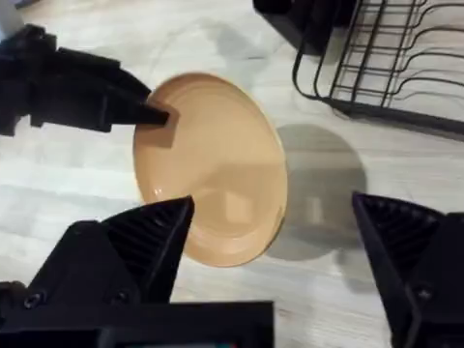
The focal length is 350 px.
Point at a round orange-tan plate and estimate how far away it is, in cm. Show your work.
Location: (211, 158)
Edge pixels: (153, 92), (271, 242)
Apparent span = √((271 − 153)² + (242 − 92)²) = 191 px
Actual span ≈ 17.2 cm
Distance = focal length × actual span / apparent span = 350 × 17.2 / 191 = 31.5 cm
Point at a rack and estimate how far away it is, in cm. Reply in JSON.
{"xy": [453, 67], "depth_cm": 39.6}
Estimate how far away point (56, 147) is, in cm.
66.9
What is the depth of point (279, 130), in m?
0.476
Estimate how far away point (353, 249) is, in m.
0.413
